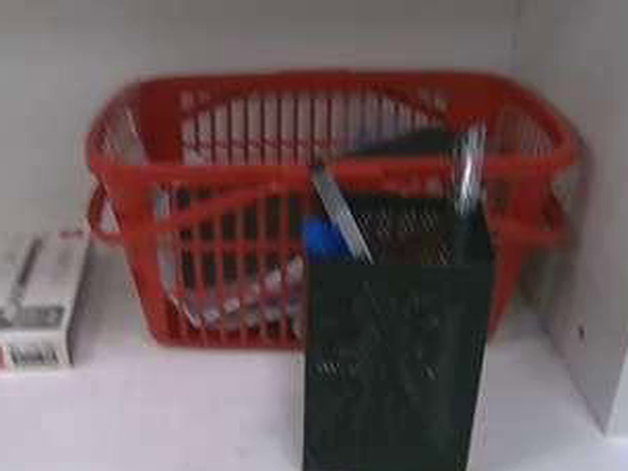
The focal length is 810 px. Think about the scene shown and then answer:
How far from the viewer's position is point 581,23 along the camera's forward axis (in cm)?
44.8

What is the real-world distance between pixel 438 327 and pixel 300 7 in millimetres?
288

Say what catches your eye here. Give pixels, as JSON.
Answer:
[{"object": "black mesh pen holder", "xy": [391, 346]}, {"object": "red mesh basket", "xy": [207, 217]}]

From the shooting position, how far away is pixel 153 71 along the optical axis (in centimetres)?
54.7

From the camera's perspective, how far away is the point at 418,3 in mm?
543

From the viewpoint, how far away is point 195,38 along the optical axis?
541 mm

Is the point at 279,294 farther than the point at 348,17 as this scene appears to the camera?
No

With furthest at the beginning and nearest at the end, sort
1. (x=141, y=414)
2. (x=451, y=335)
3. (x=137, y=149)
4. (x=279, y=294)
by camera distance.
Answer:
1. (x=137, y=149)
2. (x=279, y=294)
3. (x=141, y=414)
4. (x=451, y=335)

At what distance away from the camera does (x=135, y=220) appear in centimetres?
40.8

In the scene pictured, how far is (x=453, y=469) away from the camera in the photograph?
351mm

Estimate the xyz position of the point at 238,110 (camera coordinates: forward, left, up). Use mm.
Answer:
(553, 52, 83)

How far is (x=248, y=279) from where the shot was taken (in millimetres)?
427

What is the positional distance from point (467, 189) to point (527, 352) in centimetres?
14.1

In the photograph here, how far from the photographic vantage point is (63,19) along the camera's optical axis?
52.9 centimetres

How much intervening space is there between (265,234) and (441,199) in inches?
3.43

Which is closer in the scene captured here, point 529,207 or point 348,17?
point 529,207

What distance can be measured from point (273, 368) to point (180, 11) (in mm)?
245

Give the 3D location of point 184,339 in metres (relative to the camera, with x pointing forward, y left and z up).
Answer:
(0.446, 0.073, -0.059)
